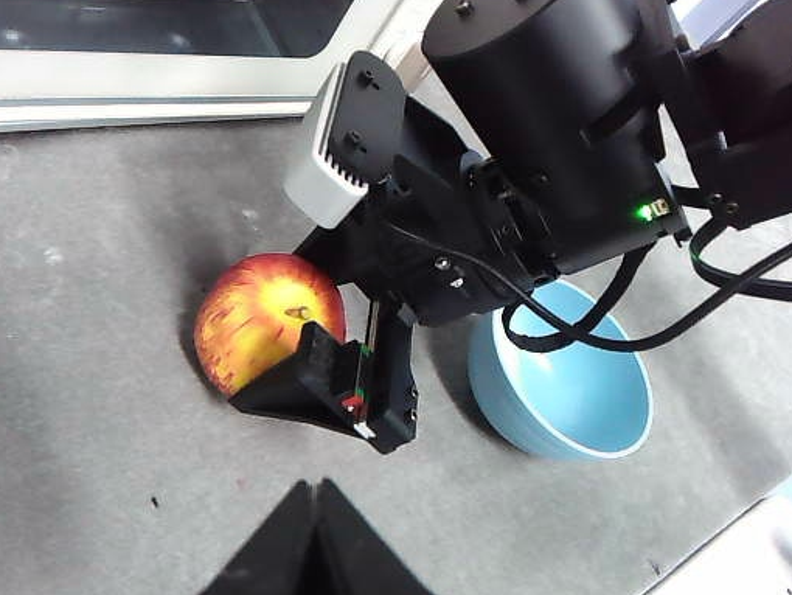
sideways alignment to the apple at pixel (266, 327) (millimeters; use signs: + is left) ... 24
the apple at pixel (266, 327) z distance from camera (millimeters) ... 328
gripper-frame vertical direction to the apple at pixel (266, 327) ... down
